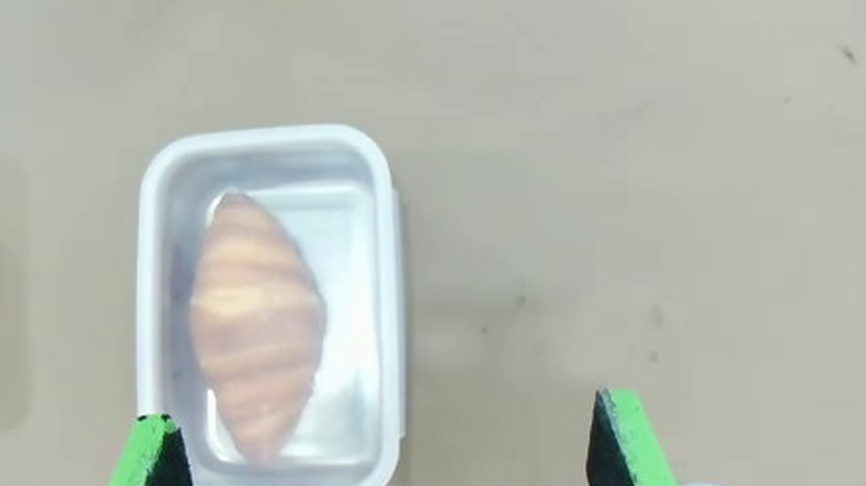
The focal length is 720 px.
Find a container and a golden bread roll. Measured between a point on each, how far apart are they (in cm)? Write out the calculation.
Container: pixel (322, 183), depth ≈ 40.3 cm
Golden bread roll: pixel (255, 308), depth ≈ 35.9 cm
Difference across the image ≈ 7.4 cm
Depth difference = 40.3 - 35.9 = 4.4 cm
Straight-line distance = √(difference across the image² + depth difference²) = √(7.4² + 4.4²) = 8.6 cm
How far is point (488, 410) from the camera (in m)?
0.38
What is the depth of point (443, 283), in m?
0.40
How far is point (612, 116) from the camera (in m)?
0.40
